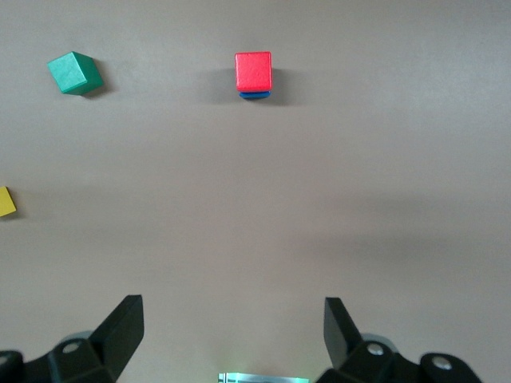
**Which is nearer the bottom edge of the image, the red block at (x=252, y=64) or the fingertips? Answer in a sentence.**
The fingertips are closer to the bottom edge than the red block at (x=252, y=64).

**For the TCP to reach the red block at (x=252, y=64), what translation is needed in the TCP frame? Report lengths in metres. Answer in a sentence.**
Getting the fingertips onto the red block at (x=252, y=64) requires moving 0.007 m to the right, 0.204 m up and 0.282 m forward.

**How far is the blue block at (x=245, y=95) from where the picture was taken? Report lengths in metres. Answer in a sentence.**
The distance from the camera to the blue block at (x=245, y=95) is 0.479 m.

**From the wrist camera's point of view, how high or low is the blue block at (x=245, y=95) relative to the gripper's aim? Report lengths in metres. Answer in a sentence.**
In the gripper frame, the vertical correction needed to align with the blue block at (x=245, y=95) is 0.173 m up.

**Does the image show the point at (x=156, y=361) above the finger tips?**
No.

